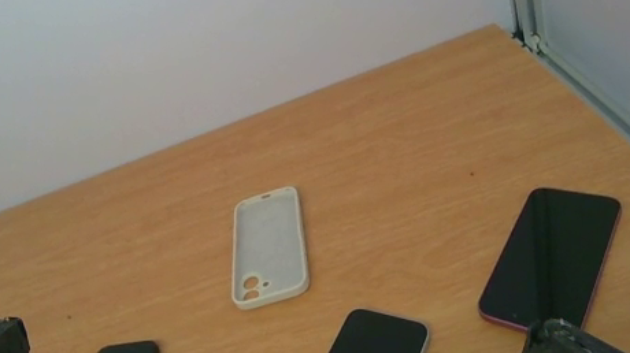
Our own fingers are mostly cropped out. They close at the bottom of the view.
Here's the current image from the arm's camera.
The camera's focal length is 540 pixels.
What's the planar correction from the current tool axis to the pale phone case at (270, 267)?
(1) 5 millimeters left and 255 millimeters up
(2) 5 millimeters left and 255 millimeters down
(2)

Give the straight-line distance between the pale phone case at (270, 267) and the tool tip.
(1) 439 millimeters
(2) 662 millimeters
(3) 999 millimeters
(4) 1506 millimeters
(1)

